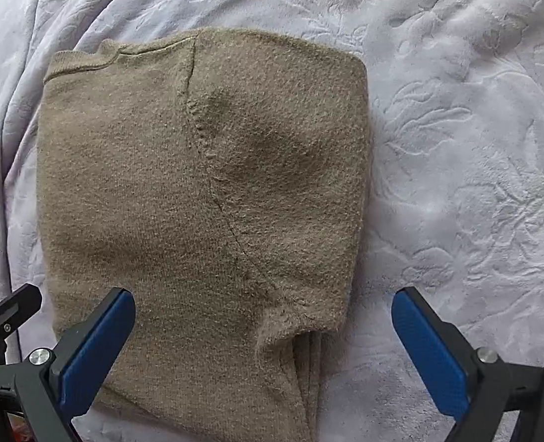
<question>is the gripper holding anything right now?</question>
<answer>no, its fingers are open with nothing gripped between them.</answer>
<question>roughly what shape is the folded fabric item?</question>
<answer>roughly rectangular, with uneven edges</answer>
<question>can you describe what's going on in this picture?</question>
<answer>a brownish-grey knitted cloth item is lying folded on a pale, quilted cover with a raised pattern. black gripper parts with blue pads reach in from the bottom left and bottom right.</answer>
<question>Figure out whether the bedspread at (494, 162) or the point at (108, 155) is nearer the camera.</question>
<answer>The bedspread at (494, 162).</answer>
